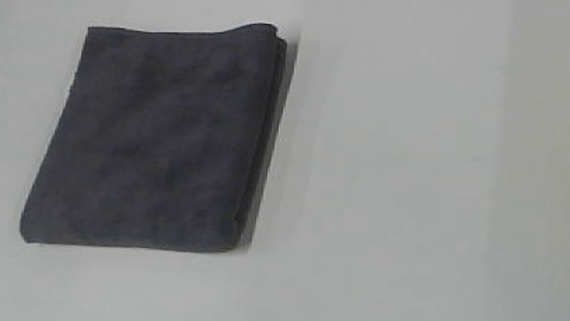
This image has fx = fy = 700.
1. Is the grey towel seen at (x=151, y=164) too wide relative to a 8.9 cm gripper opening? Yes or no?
Yes
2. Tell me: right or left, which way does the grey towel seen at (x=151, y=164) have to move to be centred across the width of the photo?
Right
